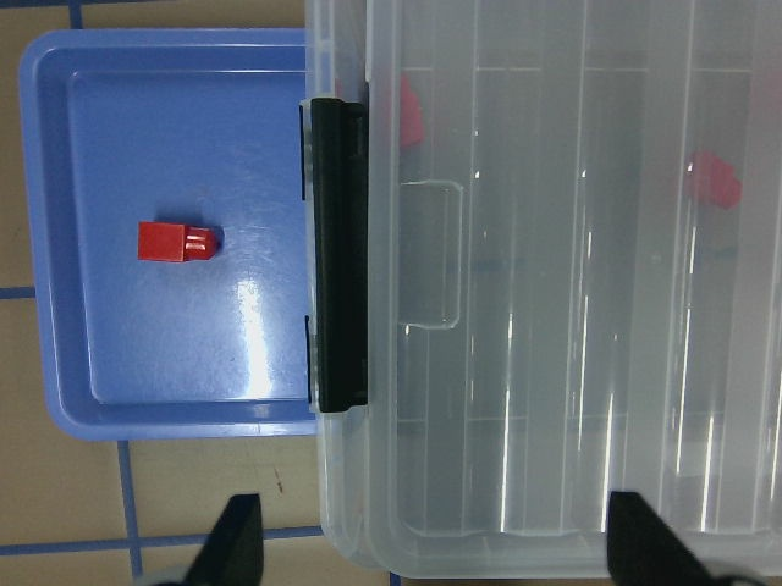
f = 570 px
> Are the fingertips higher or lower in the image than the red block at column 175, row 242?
lower
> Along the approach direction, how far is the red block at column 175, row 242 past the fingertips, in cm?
30.4 centimeters
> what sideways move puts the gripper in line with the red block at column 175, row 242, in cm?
18.9 centimeters left
